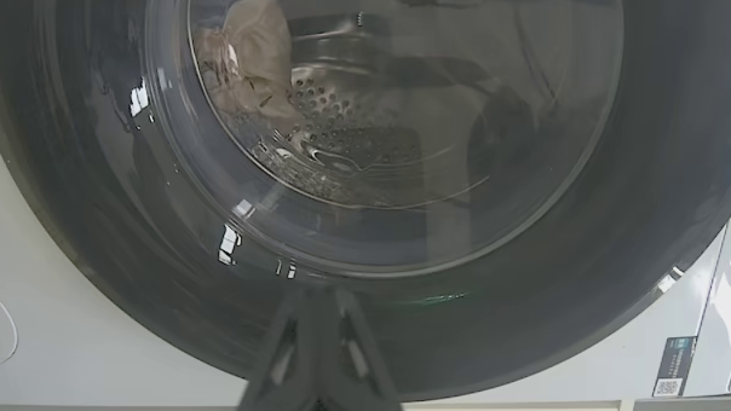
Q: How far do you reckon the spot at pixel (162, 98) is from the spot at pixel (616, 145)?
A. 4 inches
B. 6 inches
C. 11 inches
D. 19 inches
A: C
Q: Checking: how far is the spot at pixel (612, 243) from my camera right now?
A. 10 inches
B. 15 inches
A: B
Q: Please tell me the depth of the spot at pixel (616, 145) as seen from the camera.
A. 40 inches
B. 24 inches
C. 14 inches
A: C
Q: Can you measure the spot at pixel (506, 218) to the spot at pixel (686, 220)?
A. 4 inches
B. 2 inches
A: A
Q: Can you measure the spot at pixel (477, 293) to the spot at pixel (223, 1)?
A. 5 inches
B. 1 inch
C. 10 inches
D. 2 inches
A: C
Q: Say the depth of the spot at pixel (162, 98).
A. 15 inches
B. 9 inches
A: A
